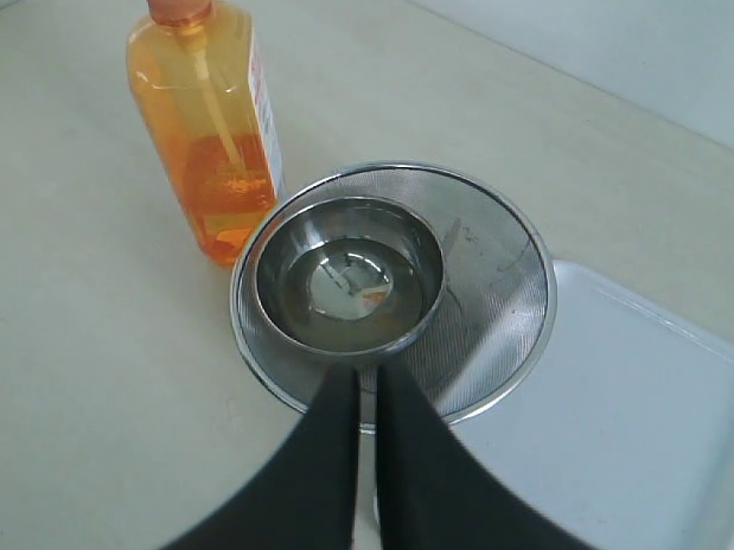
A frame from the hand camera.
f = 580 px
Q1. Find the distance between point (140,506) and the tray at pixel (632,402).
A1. roughly 33.9 cm

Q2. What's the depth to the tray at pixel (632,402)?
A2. roughly 41.7 cm

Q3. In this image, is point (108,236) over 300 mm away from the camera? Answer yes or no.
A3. yes

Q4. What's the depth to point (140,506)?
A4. roughly 38.8 cm

